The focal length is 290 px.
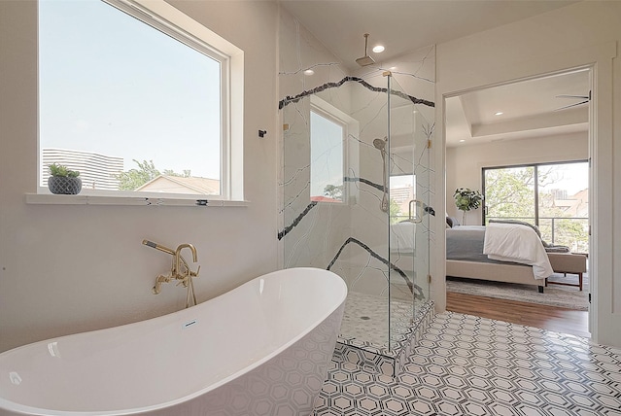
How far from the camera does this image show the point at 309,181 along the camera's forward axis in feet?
8.64

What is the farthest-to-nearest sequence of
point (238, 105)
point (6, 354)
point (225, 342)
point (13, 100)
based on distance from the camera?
point (238, 105), point (225, 342), point (13, 100), point (6, 354)

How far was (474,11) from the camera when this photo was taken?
2.41 m

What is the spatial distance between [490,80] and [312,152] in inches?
68.5

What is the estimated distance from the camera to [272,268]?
2.29 m

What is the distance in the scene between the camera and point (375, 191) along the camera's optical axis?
2.82m

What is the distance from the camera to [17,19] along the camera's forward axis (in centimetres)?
111

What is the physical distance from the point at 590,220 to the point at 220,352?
2.89 metres

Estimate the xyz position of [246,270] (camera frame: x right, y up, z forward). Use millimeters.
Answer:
(-454, -444, 2050)

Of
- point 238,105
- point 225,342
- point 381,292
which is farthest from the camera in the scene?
point 381,292

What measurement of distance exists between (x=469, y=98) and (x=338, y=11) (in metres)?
2.84

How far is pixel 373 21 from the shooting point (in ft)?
8.39

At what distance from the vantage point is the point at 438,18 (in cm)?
252

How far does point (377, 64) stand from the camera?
128 inches

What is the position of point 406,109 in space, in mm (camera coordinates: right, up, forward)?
(903, 925, 2724)

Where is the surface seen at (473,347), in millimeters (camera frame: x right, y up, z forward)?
(1195, -1021, 2125)

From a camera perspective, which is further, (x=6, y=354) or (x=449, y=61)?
(x=449, y=61)

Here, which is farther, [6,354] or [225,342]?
[225,342]

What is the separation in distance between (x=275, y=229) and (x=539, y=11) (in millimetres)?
2824

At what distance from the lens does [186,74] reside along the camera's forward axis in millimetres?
1884

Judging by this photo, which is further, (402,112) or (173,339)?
(402,112)

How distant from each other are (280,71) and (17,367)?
7.48 ft

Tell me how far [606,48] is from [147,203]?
11.1ft
